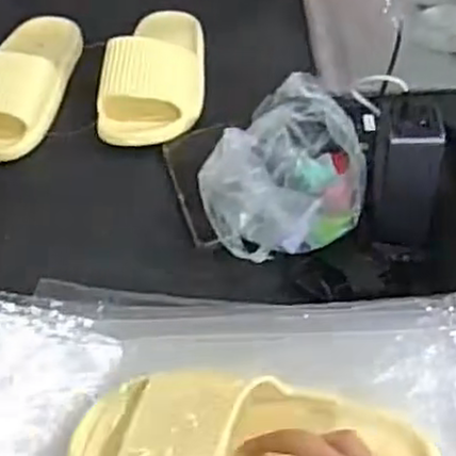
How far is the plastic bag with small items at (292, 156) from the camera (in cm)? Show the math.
Edge pixels: (217, 239), (354, 124)
True size: about 16.0 cm
Apparent size = sqrt((354 - 217)^2 + (239 - 124)^2) = 179 px
Focal length: about 760 px
Distance = focal length * true size / apparent size = 760 * 16.0 / 179 = 67.9 cm
